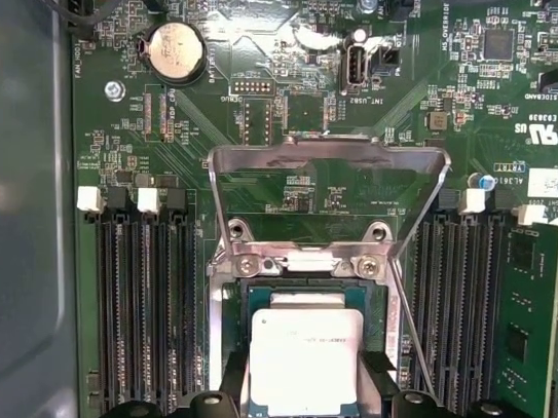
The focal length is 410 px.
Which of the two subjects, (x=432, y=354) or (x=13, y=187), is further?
(x=432, y=354)

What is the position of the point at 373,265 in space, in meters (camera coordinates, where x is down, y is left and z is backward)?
(0.022, -0.036, -0.155)

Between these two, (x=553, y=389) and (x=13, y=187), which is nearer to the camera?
(x=13, y=187)

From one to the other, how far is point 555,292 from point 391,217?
60 mm

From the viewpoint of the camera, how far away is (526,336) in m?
0.144

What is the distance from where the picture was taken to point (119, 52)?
0.155 metres

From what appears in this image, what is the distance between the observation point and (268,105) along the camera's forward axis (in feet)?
0.519

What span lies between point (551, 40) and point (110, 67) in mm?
172

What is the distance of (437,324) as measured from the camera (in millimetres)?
164

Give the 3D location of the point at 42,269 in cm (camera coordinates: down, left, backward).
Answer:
(2.1, 8.4, -14.3)

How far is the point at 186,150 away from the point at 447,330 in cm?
12.7

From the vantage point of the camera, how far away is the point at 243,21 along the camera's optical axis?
0.510 feet

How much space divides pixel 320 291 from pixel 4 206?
110mm

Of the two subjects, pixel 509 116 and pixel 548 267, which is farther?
pixel 509 116

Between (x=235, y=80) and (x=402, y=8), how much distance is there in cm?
6.6

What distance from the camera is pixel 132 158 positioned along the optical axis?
158 mm

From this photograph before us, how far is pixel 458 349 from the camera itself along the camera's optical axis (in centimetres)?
16.5

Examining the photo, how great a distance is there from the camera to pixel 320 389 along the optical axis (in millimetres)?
158

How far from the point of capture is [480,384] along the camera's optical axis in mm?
165

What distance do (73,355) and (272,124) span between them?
0.122 meters

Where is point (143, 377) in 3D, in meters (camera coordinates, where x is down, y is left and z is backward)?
(0.068, 0.055, -0.163)
